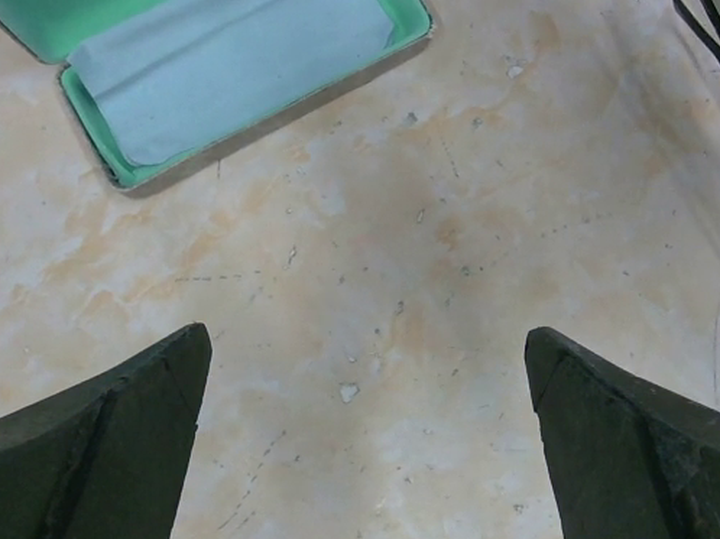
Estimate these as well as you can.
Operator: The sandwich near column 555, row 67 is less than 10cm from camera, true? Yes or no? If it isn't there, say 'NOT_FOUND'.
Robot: NOT_FOUND
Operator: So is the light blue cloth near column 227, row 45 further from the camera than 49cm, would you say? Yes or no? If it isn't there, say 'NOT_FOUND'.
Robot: no
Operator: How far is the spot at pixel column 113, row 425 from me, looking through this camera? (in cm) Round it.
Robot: ~10cm
